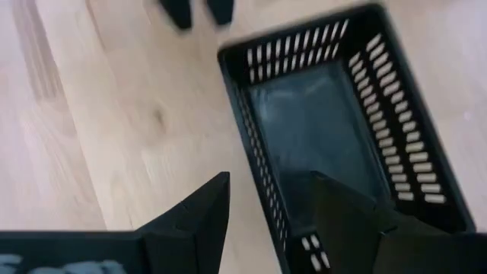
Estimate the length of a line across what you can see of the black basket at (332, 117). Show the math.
Actual span ~ 10.7 cm
Opposite edges: (251, 168), (427, 114)
Apparent span = sqrt((427 - 251)**2 + (168 - 114)**2) = 184 px
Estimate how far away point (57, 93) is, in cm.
21.9
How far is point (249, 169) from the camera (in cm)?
20.1
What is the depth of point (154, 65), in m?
0.217
